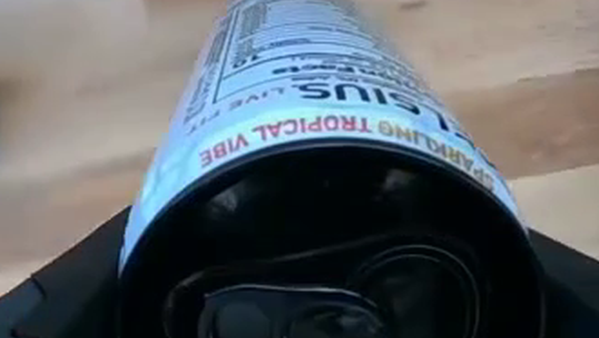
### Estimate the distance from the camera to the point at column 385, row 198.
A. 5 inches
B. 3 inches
B

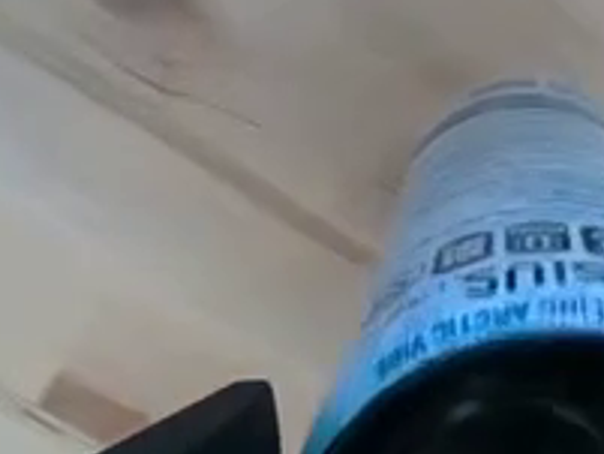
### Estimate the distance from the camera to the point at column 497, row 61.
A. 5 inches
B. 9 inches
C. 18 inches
B

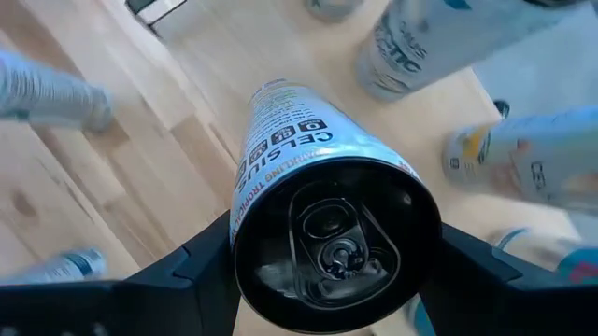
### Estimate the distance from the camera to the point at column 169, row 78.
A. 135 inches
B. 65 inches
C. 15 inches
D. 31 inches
C

